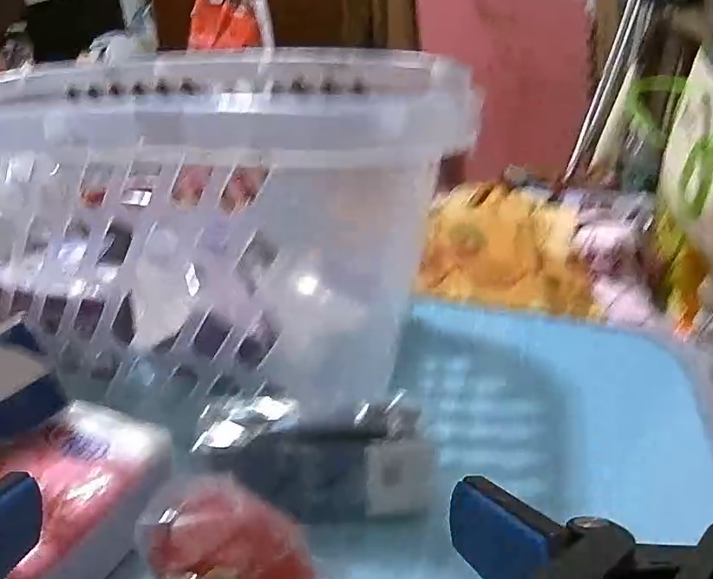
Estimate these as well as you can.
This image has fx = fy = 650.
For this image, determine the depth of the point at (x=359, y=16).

It's 238.2 centimeters away.

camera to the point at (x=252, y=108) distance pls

Looks like 16.2 centimeters.

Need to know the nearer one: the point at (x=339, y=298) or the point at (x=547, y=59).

The point at (x=339, y=298), it seems.

